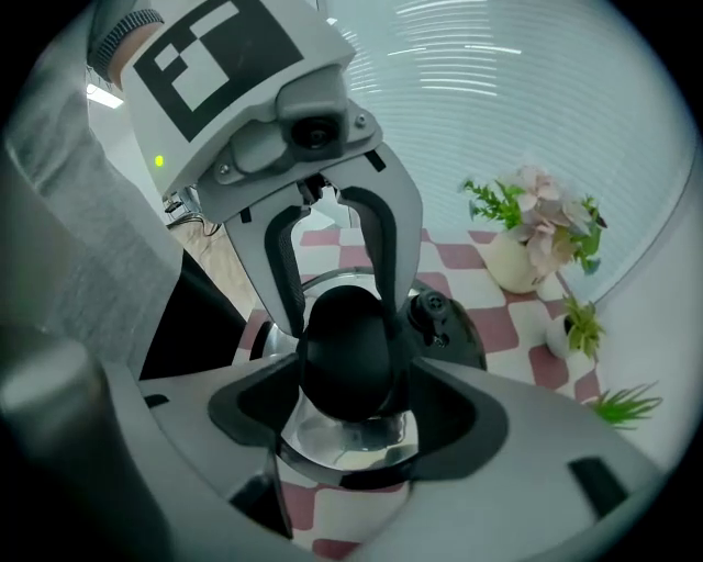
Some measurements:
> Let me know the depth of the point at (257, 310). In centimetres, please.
23.2 cm or so.
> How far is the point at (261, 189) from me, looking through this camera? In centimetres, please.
8.9 cm, roughly.
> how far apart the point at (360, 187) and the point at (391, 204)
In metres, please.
~0.022 m
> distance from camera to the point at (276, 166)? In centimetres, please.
Roughly 7.9 cm.
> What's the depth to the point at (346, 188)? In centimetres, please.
The point at (346, 188) sits about 9.6 cm away.
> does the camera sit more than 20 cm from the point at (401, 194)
nope
